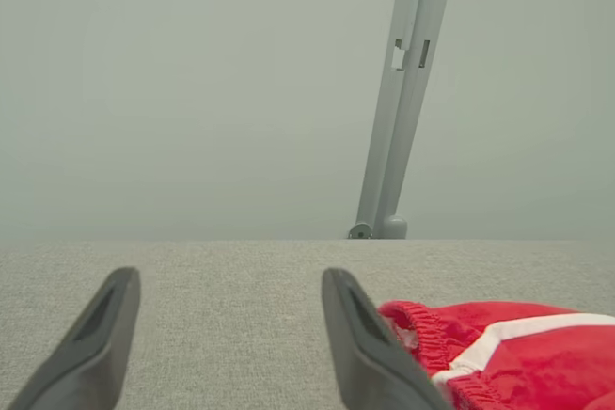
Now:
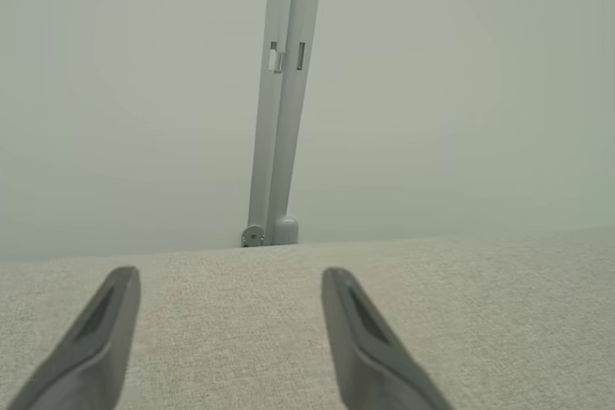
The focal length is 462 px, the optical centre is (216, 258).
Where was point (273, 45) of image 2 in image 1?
[397, 43]
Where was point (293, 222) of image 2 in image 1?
[402, 221]
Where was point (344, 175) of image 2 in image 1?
[461, 175]
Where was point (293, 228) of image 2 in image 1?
[402, 227]
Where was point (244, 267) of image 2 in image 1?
[377, 255]
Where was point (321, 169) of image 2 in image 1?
[436, 168]
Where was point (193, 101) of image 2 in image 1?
[313, 97]
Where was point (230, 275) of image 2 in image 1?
[365, 261]
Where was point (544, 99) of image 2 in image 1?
out of view
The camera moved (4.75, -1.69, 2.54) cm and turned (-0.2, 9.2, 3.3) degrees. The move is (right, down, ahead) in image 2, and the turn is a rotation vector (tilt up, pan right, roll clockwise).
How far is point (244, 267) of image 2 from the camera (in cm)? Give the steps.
In image 1: (377, 255)
Lens distortion: small
Without the rotation = (377, 255) rotated by (0.2, -9.2, -3.3) degrees = (297, 247)
Parallax in x = 297 − 244 = 53 px
Pixels from centre = 297 − 216 = 81 px
Depth = (focal length × move right − pixels from centre × move ahead) / parallax = (462 × 4.75 − 81 × 2.54) / 53 = (2194.5 − 205.74) / 53 = 1988.76 / 53 = 37.5 cm
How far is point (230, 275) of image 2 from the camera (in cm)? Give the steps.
In image 1: (365, 261)
Lens distortion: small
Without the rotation = (365, 261) rotated by (0.2, -9.2, -3.3) degrees = (286, 253)
Parallax in x = 286 − 230 = 56 px
Pixels from centre = 286 − 216 = 70 px
Depth = (focal length × move right − pixels from centre × move ahead) / parallax = (462 × 4.75 − 70 × 2.54) / 56 = (2194.5 − 177.8) / 56 = 2016.7 / 56 = 36.0 cm
